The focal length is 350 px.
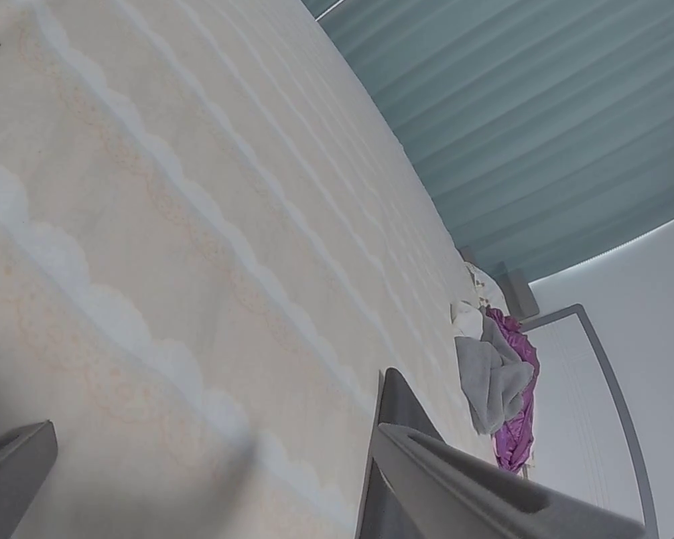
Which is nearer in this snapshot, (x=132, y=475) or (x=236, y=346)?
(x=132, y=475)

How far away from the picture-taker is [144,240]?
11.7 centimetres

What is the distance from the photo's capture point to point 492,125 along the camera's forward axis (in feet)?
4.990

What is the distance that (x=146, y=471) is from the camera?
0.279ft

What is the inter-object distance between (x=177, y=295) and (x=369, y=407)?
164 millimetres

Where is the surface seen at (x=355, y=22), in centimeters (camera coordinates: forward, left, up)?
(131.2, -14.1, 101.9)

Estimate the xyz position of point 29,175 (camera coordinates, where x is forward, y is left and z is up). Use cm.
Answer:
(8.0, 9.6, 3.2)

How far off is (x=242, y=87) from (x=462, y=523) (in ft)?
0.953

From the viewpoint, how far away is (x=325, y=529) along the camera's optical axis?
151 mm

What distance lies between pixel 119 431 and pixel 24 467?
0.109ft

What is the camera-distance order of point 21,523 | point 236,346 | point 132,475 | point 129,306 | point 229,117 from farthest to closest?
point 229,117
point 236,346
point 129,306
point 132,475
point 21,523

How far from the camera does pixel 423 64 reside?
4.589 ft

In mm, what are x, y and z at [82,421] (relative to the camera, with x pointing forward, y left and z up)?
(73, 67, -44)

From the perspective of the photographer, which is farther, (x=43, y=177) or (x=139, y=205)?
(x=139, y=205)

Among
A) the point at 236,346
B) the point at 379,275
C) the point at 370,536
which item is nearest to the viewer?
the point at 236,346

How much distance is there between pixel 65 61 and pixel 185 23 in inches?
5.74

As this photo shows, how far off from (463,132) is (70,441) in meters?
1.750

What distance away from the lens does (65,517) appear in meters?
0.058

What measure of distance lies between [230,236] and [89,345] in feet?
0.312

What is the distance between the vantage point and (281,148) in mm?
268

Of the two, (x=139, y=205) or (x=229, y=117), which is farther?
(x=229, y=117)

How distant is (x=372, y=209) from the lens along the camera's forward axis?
439 mm

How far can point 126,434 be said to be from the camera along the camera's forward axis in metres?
0.084
